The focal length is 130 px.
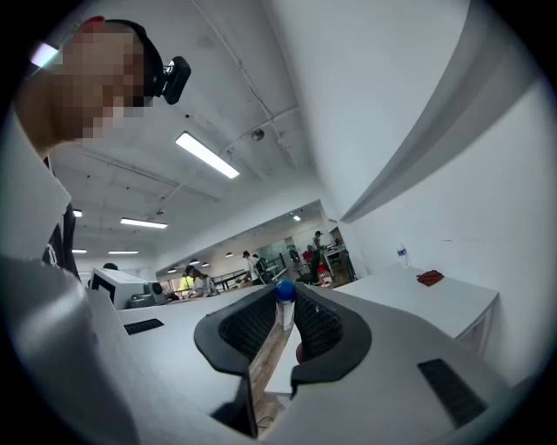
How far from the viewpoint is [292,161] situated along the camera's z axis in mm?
2687

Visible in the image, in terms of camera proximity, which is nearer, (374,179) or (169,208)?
(374,179)

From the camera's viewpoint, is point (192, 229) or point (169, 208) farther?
point (192, 229)

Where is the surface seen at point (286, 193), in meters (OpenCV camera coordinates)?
(0.114, -0.630, 3.014)

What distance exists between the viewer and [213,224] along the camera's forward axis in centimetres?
348.5

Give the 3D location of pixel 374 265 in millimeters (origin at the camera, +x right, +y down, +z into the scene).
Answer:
(1391, 681, 1669)

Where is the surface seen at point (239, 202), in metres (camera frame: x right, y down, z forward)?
(-1.108, -0.481, 3.334)

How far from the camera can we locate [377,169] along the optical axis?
1.930 feet

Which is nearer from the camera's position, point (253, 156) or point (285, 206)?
point (253, 156)

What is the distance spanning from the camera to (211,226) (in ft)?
11.49

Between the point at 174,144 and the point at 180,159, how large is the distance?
0.34 meters

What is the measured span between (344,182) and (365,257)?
60.21 inches

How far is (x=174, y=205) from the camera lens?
3.05 metres

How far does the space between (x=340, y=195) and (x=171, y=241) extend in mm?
5425

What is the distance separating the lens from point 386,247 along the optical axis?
1.11m

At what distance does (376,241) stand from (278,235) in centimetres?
358.5

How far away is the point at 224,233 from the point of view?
3.35 m

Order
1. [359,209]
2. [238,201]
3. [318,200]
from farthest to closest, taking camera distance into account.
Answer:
[238,201] → [318,200] → [359,209]

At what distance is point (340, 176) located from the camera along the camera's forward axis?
1.29m

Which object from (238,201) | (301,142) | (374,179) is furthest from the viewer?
(238,201)

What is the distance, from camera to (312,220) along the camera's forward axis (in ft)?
15.57

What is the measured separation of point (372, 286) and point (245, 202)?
10.144ft

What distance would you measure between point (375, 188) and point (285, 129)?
5.495 ft
